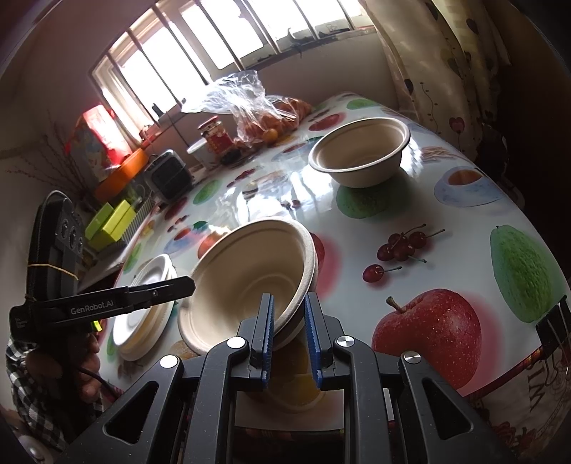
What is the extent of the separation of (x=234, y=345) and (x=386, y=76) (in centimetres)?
84.8

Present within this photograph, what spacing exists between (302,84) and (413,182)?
60.4cm

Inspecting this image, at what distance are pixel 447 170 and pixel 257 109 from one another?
0.48 meters

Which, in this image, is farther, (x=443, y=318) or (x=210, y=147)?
(x=210, y=147)

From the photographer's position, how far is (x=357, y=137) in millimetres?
272

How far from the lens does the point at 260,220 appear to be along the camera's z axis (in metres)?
0.20

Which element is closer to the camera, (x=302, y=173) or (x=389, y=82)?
(x=302, y=173)

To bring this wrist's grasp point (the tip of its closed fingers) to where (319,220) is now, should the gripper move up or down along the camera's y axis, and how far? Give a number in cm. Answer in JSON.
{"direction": "up", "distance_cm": 6.2}

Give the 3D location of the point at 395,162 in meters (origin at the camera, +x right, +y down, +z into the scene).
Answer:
(0.116, -0.084, 0.199)

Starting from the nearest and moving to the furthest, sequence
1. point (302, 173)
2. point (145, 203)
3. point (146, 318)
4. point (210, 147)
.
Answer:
point (146, 318) < point (302, 173) < point (210, 147) < point (145, 203)

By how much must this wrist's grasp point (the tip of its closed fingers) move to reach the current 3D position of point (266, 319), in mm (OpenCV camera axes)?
(-9, -1, -33)

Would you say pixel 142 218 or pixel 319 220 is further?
pixel 142 218

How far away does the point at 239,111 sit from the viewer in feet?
1.65

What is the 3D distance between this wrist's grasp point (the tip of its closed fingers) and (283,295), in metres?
0.06

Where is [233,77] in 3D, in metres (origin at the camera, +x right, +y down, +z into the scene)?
(-0.148, -0.471, 0.487)

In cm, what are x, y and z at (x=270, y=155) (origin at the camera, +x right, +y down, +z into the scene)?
(-3.2, -19.1, 45.8)

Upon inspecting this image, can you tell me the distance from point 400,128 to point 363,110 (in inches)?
9.53

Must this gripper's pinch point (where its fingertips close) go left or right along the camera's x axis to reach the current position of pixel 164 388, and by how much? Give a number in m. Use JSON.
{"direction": "left", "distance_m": 0.039}

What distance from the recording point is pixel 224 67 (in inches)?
24.31

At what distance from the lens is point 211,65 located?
60.5 cm

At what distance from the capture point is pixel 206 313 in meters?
0.18

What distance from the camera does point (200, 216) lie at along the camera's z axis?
41.2 cm

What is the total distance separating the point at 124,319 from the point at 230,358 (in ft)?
1.16

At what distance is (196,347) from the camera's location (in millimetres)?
134

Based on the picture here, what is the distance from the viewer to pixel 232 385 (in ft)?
0.21

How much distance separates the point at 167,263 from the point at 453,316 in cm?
33.7

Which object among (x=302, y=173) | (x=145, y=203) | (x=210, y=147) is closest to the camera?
(x=302, y=173)
